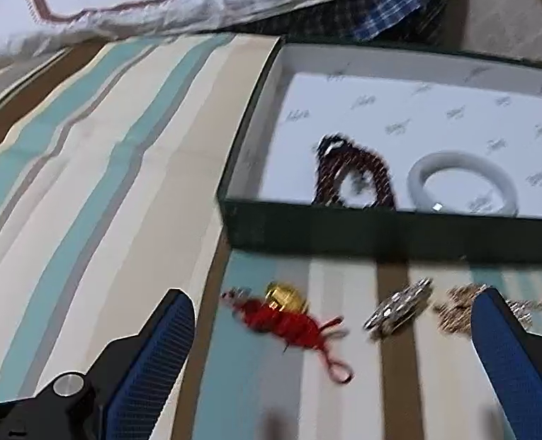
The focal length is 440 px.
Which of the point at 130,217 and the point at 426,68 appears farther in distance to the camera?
the point at 426,68

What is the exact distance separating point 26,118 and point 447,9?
3.302 feet

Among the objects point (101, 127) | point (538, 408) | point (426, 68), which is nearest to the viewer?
point (538, 408)

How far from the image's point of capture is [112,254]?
22.3 centimetres

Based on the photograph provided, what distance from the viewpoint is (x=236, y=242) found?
22.1 centimetres

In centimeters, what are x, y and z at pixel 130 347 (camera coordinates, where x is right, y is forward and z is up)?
(-3.2, 9.2, -2.9)

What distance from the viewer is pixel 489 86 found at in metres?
0.338

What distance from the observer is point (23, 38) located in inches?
18.50

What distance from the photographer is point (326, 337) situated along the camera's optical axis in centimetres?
18.4

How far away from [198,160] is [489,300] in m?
0.215

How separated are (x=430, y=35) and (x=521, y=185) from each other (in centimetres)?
88.9

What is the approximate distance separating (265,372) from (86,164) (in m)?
0.191

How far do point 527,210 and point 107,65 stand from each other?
0.399m

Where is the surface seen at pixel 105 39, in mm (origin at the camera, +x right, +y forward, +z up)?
(-231, 524, 235)

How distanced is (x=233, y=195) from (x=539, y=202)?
0.186m

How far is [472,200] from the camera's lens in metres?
0.241

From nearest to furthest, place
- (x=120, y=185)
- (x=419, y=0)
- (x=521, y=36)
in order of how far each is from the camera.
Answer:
(x=120, y=185) < (x=419, y=0) < (x=521, y=36)

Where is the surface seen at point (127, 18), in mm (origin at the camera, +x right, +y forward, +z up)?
(-209, 542, 274)

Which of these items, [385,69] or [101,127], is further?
[385,69]

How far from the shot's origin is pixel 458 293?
0.194 metres

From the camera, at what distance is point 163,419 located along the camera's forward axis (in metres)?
0.159

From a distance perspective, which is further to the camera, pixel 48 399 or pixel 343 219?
pixel 343 219

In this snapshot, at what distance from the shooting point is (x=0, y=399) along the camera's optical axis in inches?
6.24
